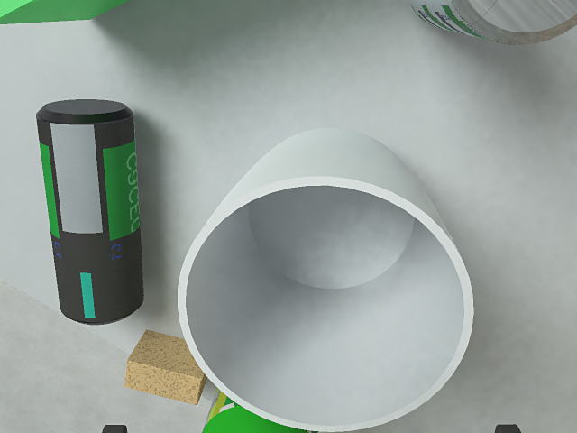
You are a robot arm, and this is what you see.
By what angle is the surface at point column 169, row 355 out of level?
90 deg
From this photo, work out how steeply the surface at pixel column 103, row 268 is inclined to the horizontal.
30 deg
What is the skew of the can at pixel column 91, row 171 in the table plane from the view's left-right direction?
87 deg
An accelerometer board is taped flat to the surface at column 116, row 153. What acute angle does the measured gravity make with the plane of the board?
31 deg
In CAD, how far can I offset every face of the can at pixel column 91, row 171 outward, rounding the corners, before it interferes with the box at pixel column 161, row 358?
3.4 cm
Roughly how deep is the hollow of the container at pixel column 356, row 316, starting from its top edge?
11.8 cm
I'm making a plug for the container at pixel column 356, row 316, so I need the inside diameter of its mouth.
12.0 cm
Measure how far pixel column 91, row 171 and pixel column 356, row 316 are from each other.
17.8 cm
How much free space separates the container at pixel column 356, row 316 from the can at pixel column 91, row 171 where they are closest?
6.0 cm
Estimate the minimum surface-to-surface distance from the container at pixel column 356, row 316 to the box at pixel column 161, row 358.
7.5 cm
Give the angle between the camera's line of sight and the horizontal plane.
67 deg
